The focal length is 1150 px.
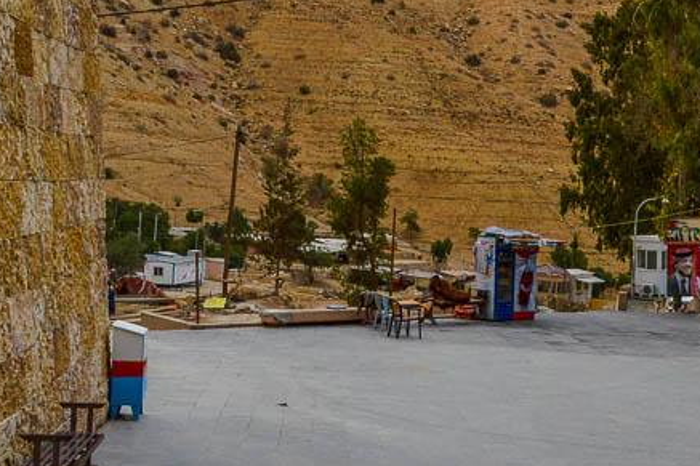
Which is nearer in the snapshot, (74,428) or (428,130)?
(74,428)

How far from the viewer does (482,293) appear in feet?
81.4

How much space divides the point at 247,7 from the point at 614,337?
56496 millimetres

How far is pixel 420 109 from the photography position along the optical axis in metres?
66.5

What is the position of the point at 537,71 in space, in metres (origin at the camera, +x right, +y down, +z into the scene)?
(12.40, -10.71, 75.03)

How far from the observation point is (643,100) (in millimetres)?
35285

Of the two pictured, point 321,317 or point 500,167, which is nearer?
point 321,317

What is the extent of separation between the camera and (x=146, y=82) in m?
60.2

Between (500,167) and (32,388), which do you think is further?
(500,167)

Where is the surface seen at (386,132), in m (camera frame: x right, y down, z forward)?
(2.06, -5.56, 63.23)

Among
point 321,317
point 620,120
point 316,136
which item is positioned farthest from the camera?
point 316,136

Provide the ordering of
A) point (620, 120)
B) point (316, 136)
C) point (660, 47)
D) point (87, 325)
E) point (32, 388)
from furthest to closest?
point (316, 136) > point (620, 120) > point (660, 47) > point (87, 325) > point (32, 388)

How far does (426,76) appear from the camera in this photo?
70.3 metres

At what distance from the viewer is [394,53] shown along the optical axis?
7205cm

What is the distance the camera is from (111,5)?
203ft

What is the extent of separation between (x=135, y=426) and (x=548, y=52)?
7039 centimetres

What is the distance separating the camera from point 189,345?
18.7 metres

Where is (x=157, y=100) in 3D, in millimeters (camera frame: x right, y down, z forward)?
(-9549, -6697, 58739)

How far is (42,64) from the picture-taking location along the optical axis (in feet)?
31.8

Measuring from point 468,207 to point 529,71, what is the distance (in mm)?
20139

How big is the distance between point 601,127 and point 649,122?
6791 mm

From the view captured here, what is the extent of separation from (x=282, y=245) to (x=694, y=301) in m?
12.9

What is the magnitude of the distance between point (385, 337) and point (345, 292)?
12.5 meters
